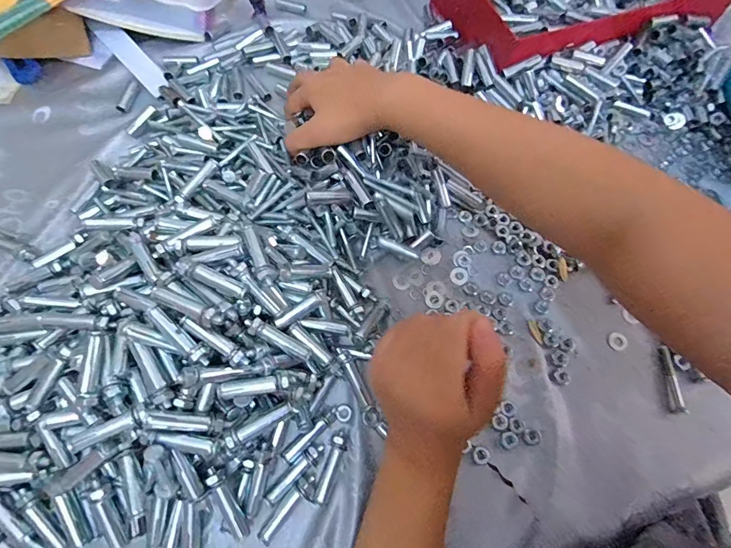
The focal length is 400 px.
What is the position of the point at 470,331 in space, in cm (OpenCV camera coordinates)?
(5.9, 3.2, 22.1)

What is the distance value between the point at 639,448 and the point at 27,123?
681mm

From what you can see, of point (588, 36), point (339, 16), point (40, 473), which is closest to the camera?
point (40, 473)

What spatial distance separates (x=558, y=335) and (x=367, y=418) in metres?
0.19

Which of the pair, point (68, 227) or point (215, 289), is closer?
point (215, 289)

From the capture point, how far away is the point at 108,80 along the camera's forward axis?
0.45m

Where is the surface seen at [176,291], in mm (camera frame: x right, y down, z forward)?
(-137, 13, 288)

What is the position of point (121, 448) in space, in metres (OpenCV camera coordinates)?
(-0.168, 0.120, 0.273)

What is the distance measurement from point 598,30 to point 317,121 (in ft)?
1.06

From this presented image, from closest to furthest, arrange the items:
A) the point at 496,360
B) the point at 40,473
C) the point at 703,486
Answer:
1. the point at 496,360
2. the point at 40,473
3. the point at 703,486

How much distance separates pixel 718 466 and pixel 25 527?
1.745 ft

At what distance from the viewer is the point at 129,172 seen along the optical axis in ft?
1.26

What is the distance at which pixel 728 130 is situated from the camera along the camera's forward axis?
1.419ft

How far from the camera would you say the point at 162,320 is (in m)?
0.28

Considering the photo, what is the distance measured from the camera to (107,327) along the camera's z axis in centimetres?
29.7

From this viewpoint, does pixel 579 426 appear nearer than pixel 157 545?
No

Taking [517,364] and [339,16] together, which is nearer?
[517,364]

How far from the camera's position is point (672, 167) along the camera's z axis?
43.5 cm

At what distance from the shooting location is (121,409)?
0.916 ft

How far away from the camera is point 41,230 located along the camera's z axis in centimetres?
37.6

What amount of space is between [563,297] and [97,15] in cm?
57.5

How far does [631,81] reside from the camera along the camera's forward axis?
0.44 m

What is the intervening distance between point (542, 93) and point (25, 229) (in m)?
0.53
